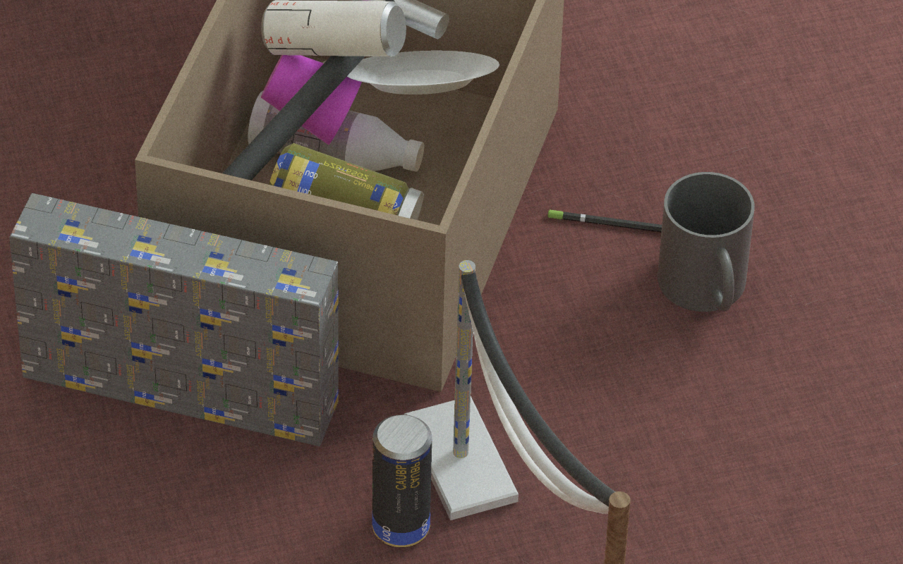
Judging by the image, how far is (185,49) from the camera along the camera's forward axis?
392.6 centimetres

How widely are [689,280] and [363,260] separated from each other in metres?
0.345

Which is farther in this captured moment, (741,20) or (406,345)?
(741,20)

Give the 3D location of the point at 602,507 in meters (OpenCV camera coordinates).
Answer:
(0.124, 0.184, 3.117)

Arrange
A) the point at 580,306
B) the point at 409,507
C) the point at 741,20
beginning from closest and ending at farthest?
the point at 409,507
the point at 580,306
the point at 741,20

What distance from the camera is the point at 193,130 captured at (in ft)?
11.991

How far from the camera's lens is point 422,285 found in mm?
3517

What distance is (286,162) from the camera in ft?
11.736

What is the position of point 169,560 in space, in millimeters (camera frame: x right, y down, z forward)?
(-257, 255, 3476)

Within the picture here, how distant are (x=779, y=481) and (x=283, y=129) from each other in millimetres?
578

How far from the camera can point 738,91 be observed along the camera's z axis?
12.800 feet

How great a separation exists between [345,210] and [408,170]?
13.53 inches

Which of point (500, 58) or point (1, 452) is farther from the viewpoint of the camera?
point (500, 58)

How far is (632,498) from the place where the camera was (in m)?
3.537

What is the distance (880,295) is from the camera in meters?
3.715

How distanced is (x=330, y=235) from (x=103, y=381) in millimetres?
270

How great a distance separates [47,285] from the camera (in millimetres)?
3510

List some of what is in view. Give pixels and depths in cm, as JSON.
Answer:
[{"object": "plate", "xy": [423, 71], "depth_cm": 376.7}, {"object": "can", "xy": [334, 28], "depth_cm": 365.3}]
